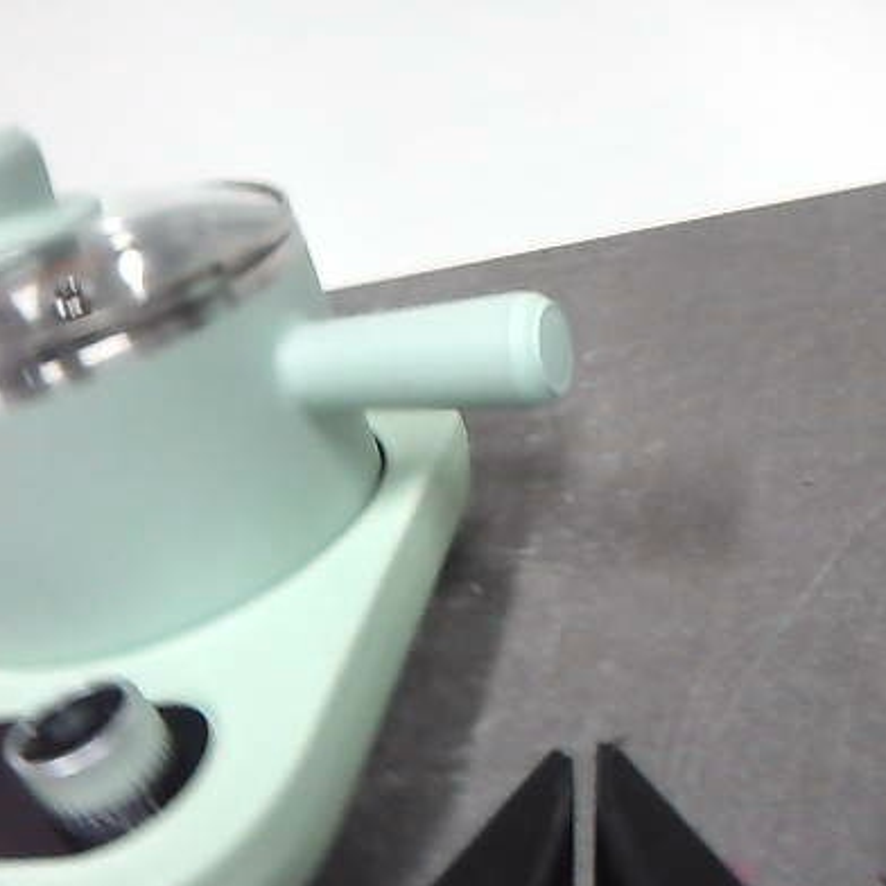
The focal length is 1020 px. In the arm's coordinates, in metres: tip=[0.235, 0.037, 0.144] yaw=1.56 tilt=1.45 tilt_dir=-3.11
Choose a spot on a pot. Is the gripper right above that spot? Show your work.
Pot: at (120, 475)
Going straight down, the gripper lands: below the picture
Error right in the picture ≈ -0.129 m
Error up in the picture ≈ 0.156 m
Picture right, in the arm's axes = (cos(yaw), sin(yaw)) = (cos(1.56), sin(1.56)) = (0.011, 1.000)
Picture up, in the arm's axes = (-sin(yaw), cos(yaw)) = (-1.000, 0.011)
Move = error right × picture right + error up × picture up = -0.129 × (0.011, 1.000) + 0.156 × (-1.000, 0.011) = (-0.157, -0.127) m
Target = tip + move = (0.235, 0.037) + (-0.157, -0.127) = (0.078, -0.090) m
Distance to move = √((-0.157)² + (-0.127)²) = 0.202 m
Lined up (within 0.02 m)? 0.202 ≥ 0.02, so no
